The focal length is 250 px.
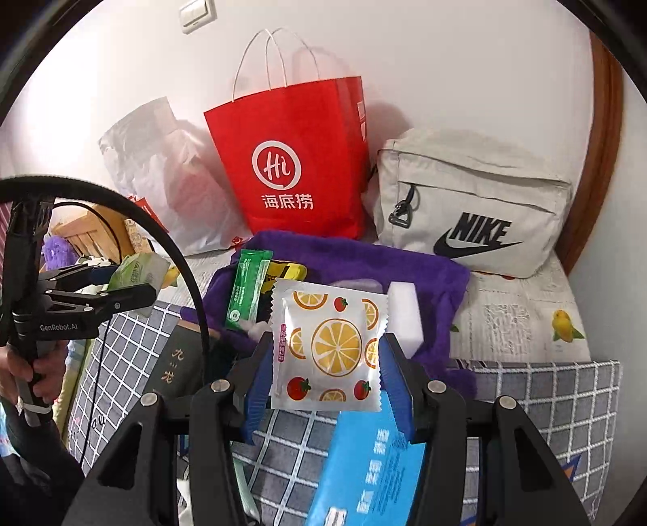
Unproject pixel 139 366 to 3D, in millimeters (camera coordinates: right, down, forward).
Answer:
(-320, 154, 310)

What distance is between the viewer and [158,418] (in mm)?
54

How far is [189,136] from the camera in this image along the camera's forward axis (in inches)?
18.42

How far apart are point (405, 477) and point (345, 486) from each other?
0.163 feet

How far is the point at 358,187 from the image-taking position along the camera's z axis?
0.367 metres

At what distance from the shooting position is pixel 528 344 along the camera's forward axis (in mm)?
251

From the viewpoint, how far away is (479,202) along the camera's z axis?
11.36 inches

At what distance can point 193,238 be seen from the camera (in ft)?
1.404

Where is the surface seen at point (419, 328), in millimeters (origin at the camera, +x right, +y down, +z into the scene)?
(96, 56, 248)

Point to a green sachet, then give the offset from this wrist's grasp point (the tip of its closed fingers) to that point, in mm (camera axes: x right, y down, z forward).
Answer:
(247, 291), offset (-121, -12, 223)

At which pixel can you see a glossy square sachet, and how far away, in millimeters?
(328, 348), 118 millimeters

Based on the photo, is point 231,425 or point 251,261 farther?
point 251,261

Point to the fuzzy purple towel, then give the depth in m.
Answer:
[356,259], 0.386 m

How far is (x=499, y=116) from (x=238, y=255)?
0.534 metres

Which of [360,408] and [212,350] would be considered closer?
[360,408]

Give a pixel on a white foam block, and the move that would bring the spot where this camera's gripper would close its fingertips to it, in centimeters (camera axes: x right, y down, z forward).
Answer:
(404,316), offset (8.1, 0.8, 12.9)

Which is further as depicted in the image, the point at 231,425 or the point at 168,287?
the point at 168,287

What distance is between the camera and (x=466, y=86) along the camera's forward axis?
11.25 inches

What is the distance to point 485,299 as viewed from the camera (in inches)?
12.44

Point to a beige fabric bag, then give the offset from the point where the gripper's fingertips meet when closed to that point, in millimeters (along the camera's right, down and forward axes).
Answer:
(473, 211), offset (198, -125, 164)

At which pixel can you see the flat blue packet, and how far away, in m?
(372, 465), 0.158 m

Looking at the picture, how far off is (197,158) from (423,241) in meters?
0.453

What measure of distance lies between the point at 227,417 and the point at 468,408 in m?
0.080
